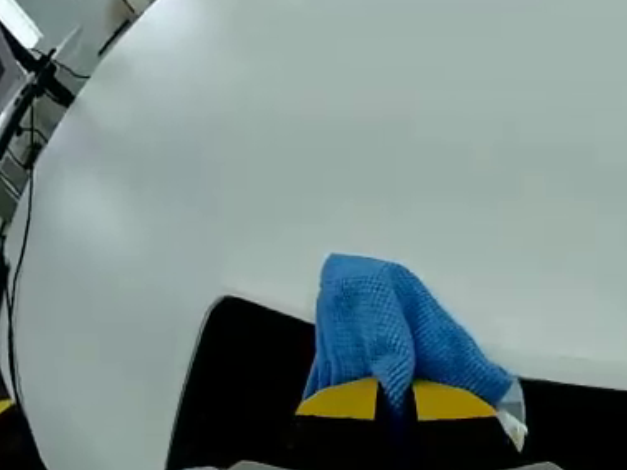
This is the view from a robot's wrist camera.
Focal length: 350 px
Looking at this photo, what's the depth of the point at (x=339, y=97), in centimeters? 20.8 cm
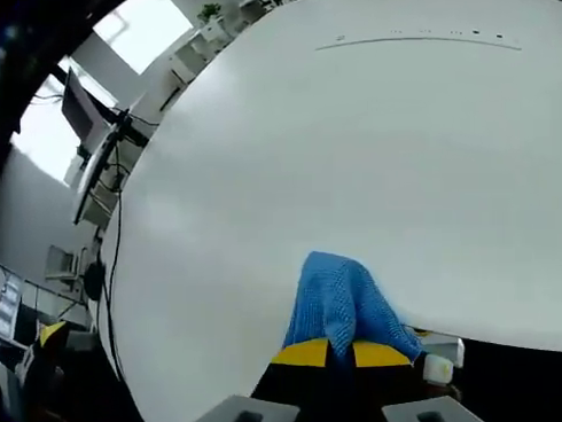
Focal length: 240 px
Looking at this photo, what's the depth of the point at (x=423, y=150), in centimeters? 14.8 cm
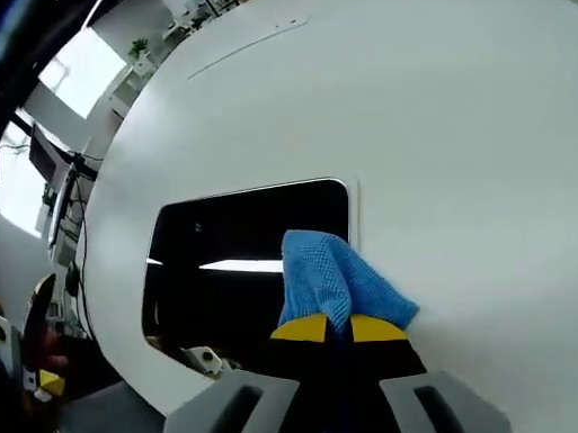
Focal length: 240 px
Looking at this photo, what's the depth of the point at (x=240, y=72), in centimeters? 29.8 cm
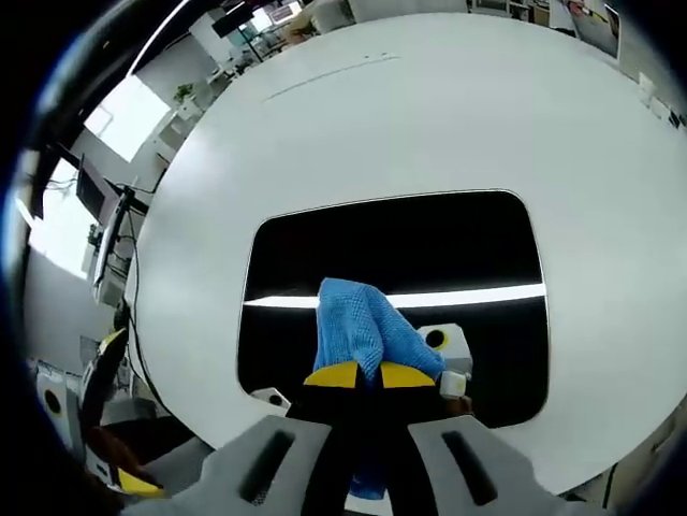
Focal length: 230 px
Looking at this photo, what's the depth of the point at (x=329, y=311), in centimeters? 12.1 cm
